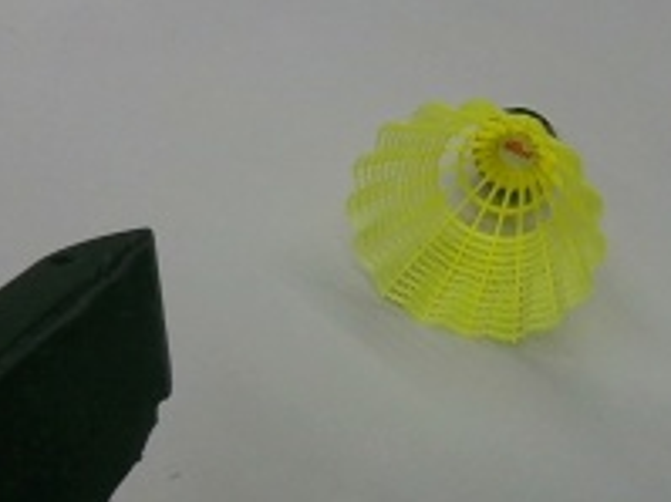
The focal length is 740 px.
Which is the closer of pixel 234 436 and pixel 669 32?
pixel 234 436

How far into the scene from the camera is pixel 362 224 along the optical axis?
7.61 inches

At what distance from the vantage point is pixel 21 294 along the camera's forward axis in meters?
0.077

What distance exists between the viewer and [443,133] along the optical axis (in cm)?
18.8

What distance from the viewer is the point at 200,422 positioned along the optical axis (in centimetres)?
17.8

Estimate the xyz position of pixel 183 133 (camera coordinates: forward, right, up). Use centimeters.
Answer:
(25.2, -4.9, 3.9)

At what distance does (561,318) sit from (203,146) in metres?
0.130

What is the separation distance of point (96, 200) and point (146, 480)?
0.305ft

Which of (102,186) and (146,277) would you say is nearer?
(146,277)

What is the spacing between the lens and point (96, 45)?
0.286 metres

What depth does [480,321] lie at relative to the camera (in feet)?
0.638

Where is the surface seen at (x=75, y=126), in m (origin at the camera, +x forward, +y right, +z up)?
(0.253, -0.083, 0.041)

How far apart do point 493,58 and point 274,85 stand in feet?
0.295

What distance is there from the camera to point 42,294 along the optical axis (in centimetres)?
7.6

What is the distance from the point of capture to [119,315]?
3.14 inches

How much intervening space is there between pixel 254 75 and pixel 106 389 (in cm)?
21.3

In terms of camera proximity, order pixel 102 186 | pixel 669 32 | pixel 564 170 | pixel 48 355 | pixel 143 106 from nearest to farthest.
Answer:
pixel 48 355 < pixel 564 170 < pixel 102 186 < pixel 143 106 < pixel 669 32

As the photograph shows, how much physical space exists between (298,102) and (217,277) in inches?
3.37

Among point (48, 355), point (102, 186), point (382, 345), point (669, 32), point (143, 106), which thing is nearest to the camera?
point (48, 355)

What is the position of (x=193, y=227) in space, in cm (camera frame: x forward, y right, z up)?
(22.1, -4.0, 0.7)

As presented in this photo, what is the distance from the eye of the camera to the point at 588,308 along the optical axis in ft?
0.659

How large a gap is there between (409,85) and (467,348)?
122mm

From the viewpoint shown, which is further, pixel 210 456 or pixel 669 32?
pixel 669 32
